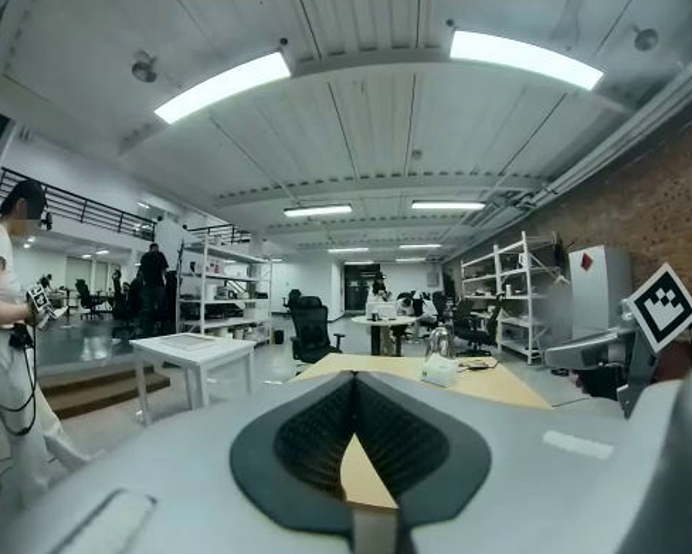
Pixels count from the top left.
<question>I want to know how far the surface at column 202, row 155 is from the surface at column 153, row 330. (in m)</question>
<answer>2.95 m</answer>
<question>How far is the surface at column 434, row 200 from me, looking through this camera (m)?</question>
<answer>2.97 m</answer>
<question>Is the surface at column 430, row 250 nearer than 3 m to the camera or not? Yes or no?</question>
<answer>No</answer>
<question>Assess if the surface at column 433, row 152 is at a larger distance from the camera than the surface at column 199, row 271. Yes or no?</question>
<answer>No</answer>
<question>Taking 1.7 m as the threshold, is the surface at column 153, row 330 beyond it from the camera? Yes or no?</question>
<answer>Yes</answer>
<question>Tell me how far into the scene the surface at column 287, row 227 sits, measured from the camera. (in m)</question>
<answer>4.89 m</answer>
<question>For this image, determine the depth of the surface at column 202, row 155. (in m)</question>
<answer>2.18 m</answer>
